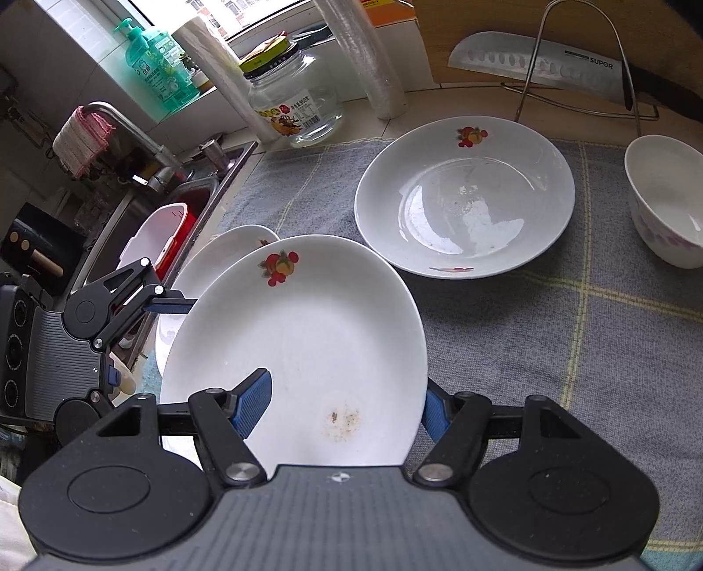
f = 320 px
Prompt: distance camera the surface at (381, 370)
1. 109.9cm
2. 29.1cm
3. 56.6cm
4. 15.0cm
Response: 4

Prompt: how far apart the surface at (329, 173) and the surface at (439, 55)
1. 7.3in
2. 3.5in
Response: 1

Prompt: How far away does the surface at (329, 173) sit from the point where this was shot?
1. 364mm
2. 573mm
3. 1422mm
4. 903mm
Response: 1

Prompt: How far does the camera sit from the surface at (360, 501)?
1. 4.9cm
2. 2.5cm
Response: 1

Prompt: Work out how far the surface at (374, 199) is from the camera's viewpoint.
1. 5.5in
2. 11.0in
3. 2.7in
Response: 2

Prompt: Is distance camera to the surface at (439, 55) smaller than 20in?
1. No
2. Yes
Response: 2

